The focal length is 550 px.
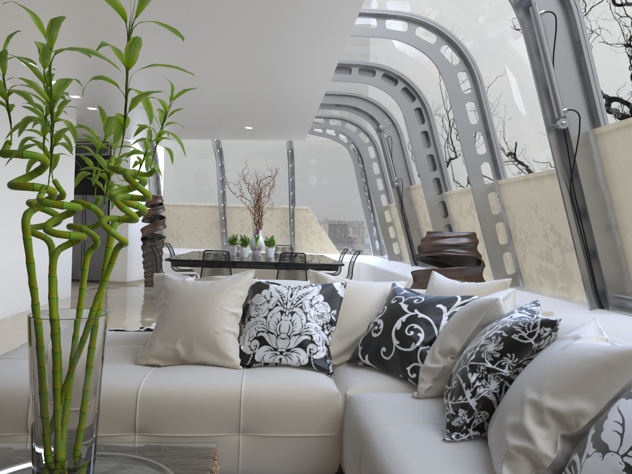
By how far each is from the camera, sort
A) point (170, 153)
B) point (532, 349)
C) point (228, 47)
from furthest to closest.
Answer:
1. point (228, 47)
2. point (532, 349)
3. point (170, 153)

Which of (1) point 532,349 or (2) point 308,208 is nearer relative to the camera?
(1) point 532,349

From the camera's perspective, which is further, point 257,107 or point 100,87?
point 257,107

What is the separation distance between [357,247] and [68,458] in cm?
1060

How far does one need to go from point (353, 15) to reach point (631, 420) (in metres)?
3.79

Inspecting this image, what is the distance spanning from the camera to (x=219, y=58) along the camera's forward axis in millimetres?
5513

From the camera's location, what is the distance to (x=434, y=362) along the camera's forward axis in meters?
2.36

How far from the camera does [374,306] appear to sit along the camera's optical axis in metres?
3.07

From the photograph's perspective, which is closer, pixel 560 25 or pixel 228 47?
pixel 560 25

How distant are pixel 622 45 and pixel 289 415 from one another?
9.29ft

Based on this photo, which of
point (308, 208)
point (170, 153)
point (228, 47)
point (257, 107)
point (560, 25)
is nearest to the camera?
point (170, 153)

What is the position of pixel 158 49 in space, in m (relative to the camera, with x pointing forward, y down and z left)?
(5.29, -1.81, 1.52)

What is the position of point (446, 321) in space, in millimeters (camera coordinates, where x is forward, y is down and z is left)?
(2666, 410, -636)

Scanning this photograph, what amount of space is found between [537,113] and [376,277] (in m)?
5.64

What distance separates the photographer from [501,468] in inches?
59.6

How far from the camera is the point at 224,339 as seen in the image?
110 inches

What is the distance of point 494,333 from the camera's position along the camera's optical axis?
1.97 metres

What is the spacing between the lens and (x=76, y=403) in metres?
1.43

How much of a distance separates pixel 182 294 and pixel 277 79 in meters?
3.90

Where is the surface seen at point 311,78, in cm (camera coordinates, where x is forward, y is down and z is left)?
(611, -177, 5)

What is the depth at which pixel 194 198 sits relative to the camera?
12.2 metres

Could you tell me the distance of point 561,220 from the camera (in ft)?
14.0

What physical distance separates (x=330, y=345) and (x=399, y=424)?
3.15ft
